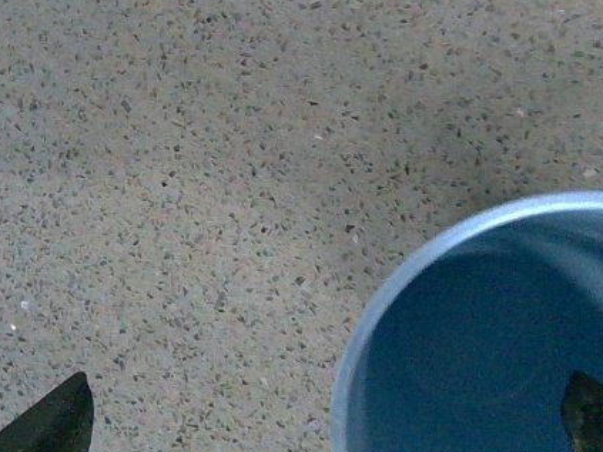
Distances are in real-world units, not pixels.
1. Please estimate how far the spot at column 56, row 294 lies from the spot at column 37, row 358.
approximately 26 mm
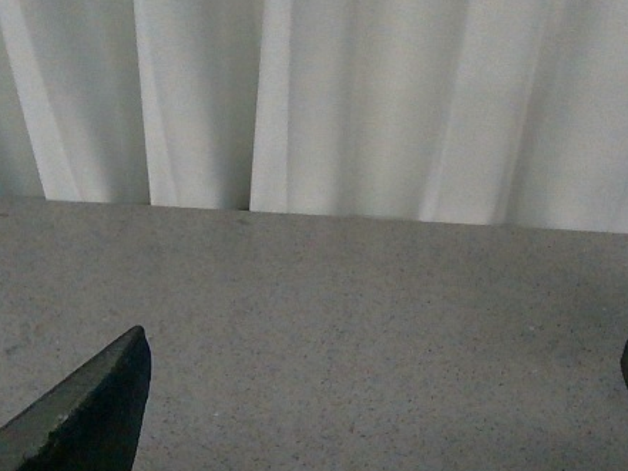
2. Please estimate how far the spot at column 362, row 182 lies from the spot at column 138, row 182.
approximately 283 mm
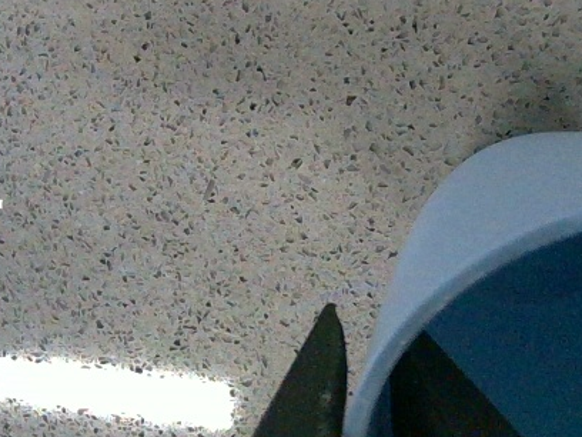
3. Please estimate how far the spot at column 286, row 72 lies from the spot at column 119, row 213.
approximately 73 mm
